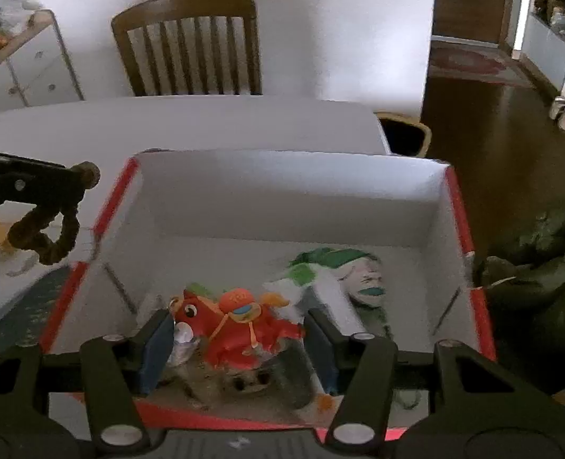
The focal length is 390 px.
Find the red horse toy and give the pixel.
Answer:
(240, 327)

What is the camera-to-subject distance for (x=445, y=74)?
7.134 ft

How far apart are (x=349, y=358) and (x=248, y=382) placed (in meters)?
0.18

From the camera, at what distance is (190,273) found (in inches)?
13.63

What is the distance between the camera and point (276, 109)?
0.57 m

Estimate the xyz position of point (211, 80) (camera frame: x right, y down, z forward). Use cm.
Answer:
(-21.0, -45.3, 112.5)

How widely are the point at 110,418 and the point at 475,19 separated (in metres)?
3.04

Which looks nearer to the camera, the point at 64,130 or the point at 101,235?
the point at 101,235

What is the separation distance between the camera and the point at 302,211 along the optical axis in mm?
347

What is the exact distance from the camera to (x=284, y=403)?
0.860 feet

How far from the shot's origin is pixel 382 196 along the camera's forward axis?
32.9cm

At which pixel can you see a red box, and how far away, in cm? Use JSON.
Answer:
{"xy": [457, 212], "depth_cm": 27.2}

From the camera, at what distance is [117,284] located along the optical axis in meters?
0.28

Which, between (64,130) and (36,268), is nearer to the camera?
(36,268)

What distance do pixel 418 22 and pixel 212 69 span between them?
0.63 m

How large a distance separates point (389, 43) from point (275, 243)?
0.93 m

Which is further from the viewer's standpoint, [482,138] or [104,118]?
[482,138]

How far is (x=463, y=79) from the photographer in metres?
2.18

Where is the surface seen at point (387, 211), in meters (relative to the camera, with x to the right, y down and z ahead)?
(0.092, -0.016, 0.338)
